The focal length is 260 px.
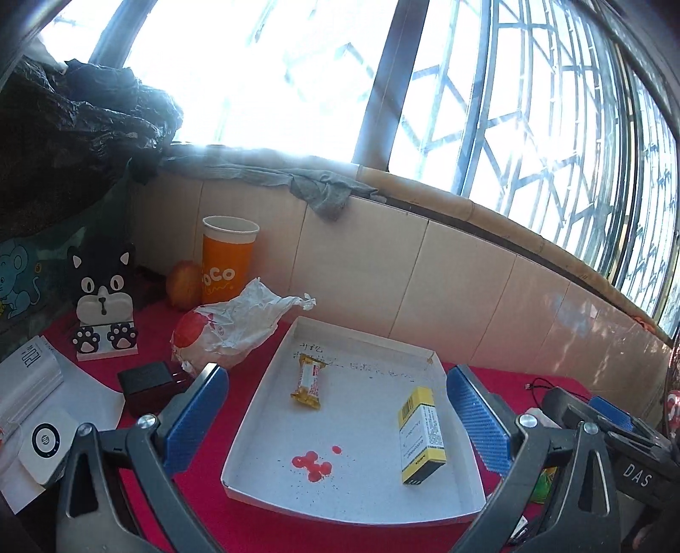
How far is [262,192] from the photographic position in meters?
0.400

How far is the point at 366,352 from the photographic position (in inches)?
17.34

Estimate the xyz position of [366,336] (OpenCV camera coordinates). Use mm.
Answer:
(51, 84, 441)

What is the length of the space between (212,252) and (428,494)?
1.353 feet

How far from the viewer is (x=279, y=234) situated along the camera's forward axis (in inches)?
16.68

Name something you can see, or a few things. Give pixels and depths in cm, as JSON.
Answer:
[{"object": "snack bar", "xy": [309, 382], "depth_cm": 31.5}, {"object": "white tray", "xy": [463, 481], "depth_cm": 21.4}, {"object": "orange cup", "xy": [228, 266], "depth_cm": 35.1}, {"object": "crumpled bag", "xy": [234, 328], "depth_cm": 28.2}]

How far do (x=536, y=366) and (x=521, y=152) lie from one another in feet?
1.922

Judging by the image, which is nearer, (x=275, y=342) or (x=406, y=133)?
(x=275, y=342)

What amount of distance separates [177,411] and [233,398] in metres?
0.244

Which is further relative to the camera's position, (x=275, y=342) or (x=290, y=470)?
(x=275, y=342)

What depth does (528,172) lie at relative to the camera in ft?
1.816

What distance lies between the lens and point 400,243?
0.420 metres

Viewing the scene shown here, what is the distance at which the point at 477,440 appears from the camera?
7.4cm

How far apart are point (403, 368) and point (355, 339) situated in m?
0.101

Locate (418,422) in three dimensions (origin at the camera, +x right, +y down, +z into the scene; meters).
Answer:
(0.092, 0.152, 0.257)

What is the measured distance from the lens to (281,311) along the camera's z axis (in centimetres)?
28.0

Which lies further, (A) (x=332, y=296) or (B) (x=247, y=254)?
(A) (x=332, y=296)

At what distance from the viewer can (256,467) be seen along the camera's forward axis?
20.6 cm
